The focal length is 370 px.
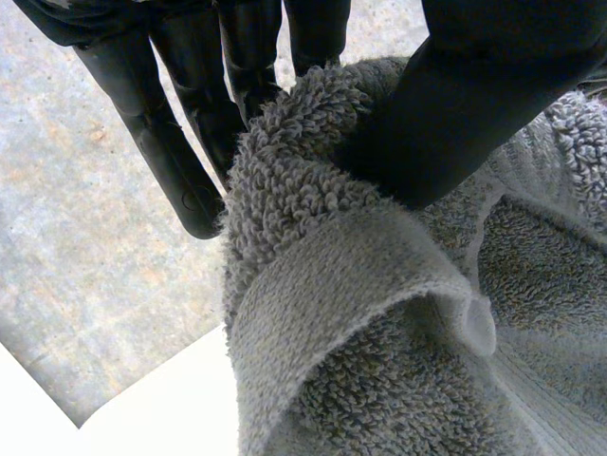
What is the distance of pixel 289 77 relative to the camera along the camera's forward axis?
72.6 centimetres

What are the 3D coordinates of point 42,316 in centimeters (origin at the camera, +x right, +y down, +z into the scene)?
(-45.5, 14.8, 63.9)

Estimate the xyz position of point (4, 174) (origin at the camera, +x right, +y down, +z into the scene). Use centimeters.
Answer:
(-49.2, -9.3, 60.4)

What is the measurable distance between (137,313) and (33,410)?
20.8 cm

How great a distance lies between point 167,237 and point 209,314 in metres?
0.17

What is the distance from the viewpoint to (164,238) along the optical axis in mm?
688

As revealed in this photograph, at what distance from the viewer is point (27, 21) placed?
1.957 feet

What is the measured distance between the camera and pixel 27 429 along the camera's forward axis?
55.6cm

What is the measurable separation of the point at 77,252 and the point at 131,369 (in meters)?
0.24

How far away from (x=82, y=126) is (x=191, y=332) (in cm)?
41.7

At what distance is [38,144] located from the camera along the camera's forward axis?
614mm

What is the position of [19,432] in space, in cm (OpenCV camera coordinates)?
(-41.8, 29.6, 54.3)

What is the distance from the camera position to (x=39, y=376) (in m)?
0.65

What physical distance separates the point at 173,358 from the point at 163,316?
8.2cm

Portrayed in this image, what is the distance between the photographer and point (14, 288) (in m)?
0.62

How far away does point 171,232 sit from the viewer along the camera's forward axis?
690mm

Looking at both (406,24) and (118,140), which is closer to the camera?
(118,140)

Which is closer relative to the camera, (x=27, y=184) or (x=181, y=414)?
(x=181, y=414)

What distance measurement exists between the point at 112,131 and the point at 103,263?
0.765 ft

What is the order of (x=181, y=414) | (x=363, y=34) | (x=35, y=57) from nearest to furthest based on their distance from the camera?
(x=181, y=414) < (x=35, y=57) < (x=363, y=34)

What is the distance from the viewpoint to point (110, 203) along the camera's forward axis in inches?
25.80

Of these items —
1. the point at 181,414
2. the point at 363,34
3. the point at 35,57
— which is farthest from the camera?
the point at 363,34
